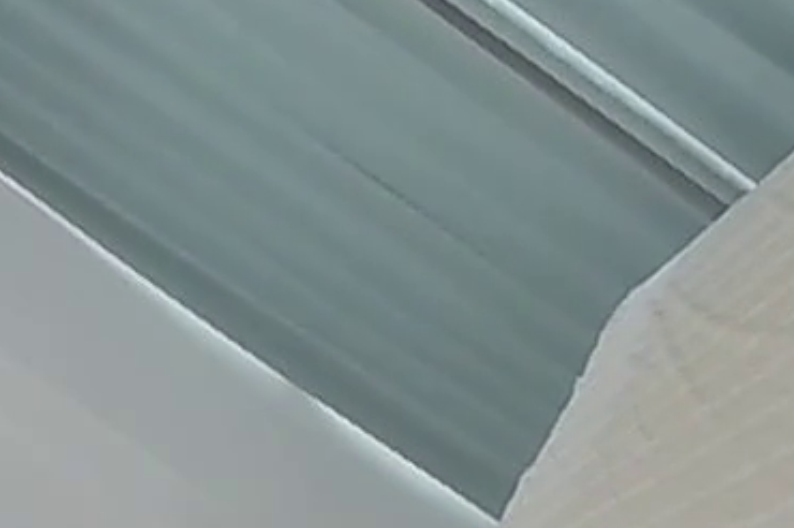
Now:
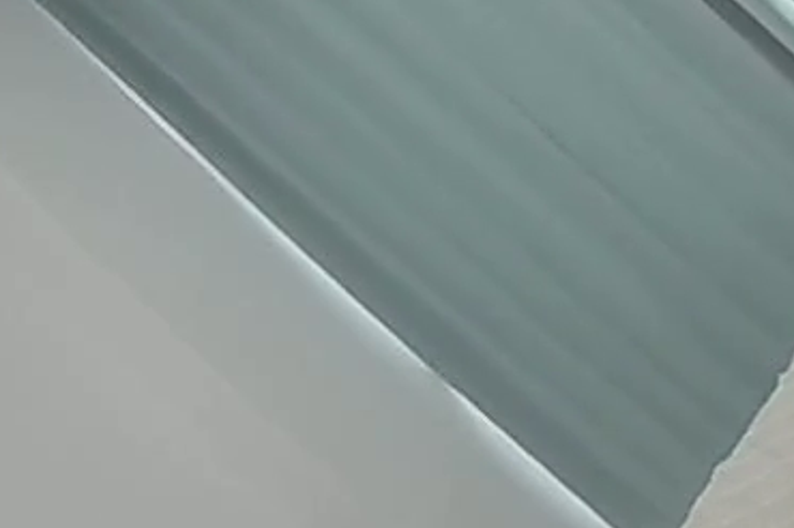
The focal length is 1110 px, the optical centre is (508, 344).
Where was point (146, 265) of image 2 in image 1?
[11, 321]
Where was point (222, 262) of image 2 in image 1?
[82, 308]
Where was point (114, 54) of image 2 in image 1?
out of view
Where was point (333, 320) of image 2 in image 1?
[194, 349]
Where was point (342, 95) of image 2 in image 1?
[169, 144]
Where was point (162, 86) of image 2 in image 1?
[3, 148]
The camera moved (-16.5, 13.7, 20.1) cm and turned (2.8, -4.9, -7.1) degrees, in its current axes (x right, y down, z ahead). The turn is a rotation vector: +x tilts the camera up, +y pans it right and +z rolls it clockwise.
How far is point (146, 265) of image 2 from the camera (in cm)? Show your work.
Match in image 1: (11, 321)
Lens distortion: too large to triangulate
Depth ~ 290.0 cm
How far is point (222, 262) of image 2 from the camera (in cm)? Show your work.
Match in image 1: (82, 308)
Lens distortion: too large to triangulate
Depth ~ 298.3 cm
